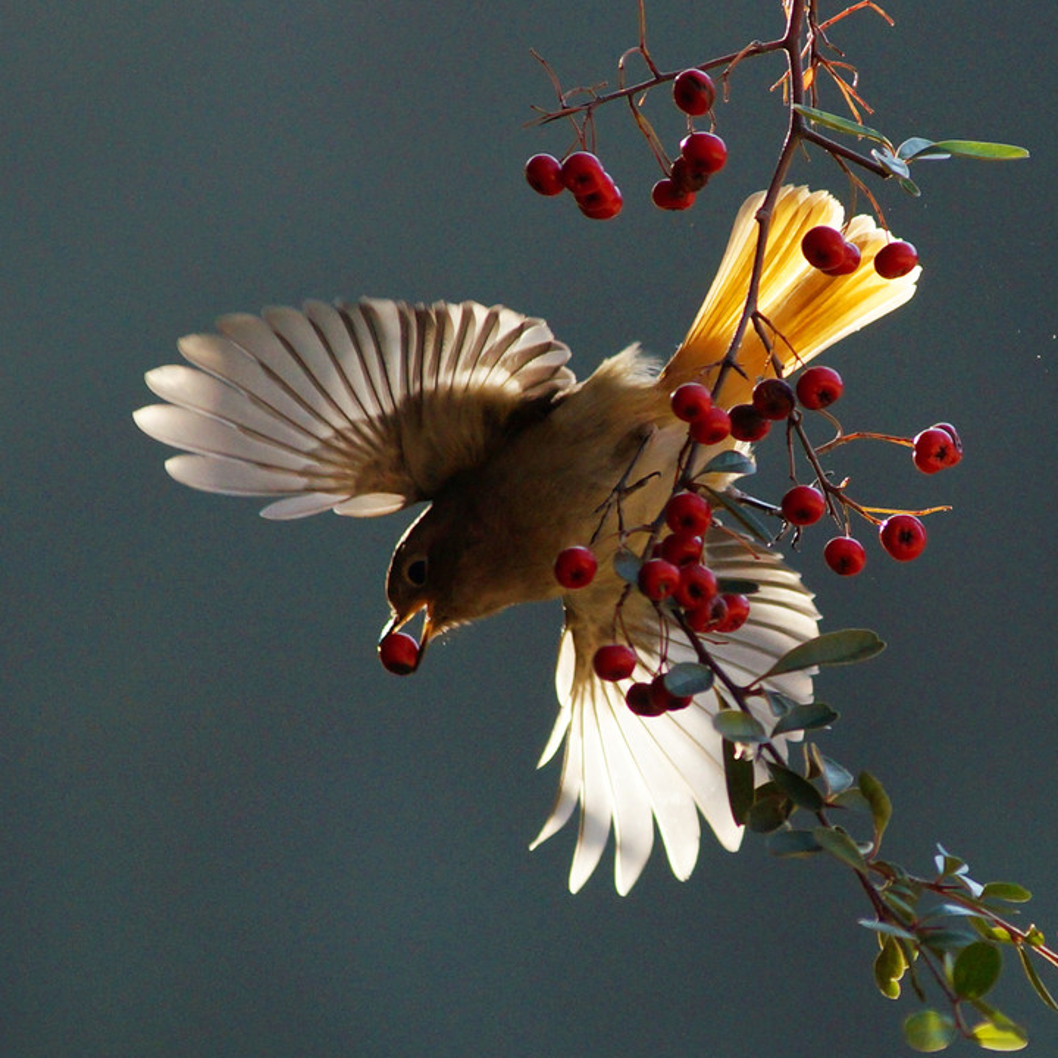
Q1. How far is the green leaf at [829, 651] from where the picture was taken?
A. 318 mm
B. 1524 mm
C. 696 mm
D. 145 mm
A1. A

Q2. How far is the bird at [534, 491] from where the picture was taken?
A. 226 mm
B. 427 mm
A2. B

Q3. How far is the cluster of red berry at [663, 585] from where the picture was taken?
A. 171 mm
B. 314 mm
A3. B

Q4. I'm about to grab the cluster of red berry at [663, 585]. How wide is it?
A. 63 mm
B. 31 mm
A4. B

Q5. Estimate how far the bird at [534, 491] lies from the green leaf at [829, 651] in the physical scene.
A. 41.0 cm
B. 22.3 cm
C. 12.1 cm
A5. C

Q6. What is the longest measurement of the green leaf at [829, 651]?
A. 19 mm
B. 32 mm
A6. A

